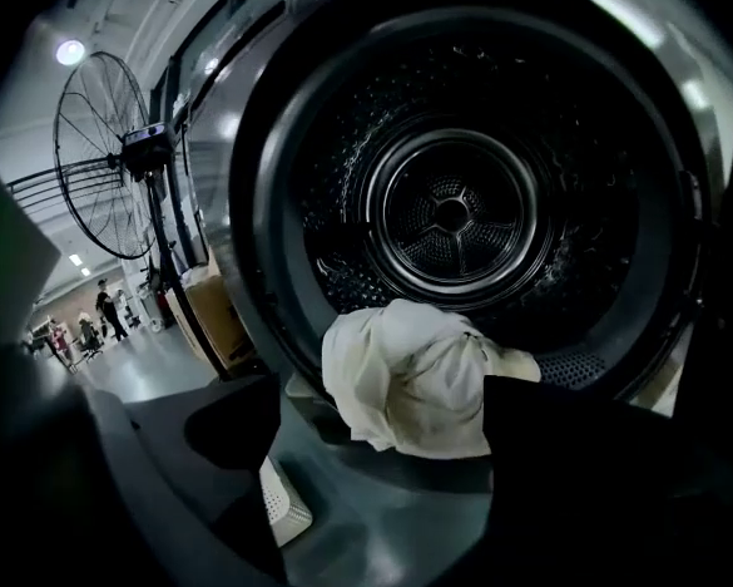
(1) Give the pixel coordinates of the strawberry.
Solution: strawberry not visible
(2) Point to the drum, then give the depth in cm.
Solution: (455, 212), 48.7 centimetres
